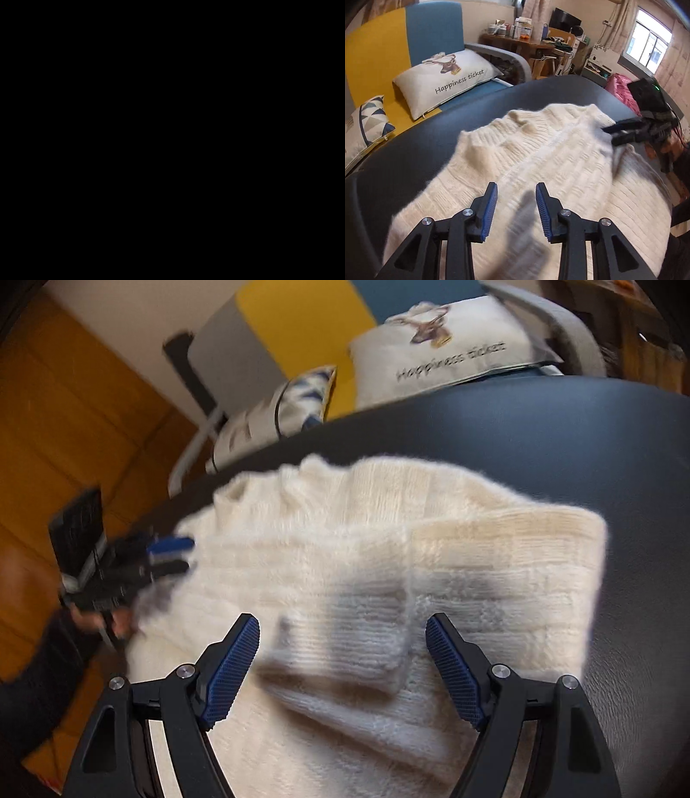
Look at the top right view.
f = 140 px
The depth of the dark round table at column 413, row 150 is 175 mm.
Looking through the camera, the cluttered wooden desk at column 519, row 43 is about 995 mm away.
From the look of it, the cream knitted sweater at column 541, row 154 is 193 mm from the camera.
The distance from the camera to the spot at column 456, row 207 is 127 mm.
Seen from the camera, the spot at column 530, row 140 lies at a depth of 209 mm.
A straight line from the dark round table at column 413, row 150 to the spot at column 525, row 228 would be 199 mm long.
From the spot at column 530, row 140 to the cream knitted sweater at column 541, row 154 it is 30 mm.
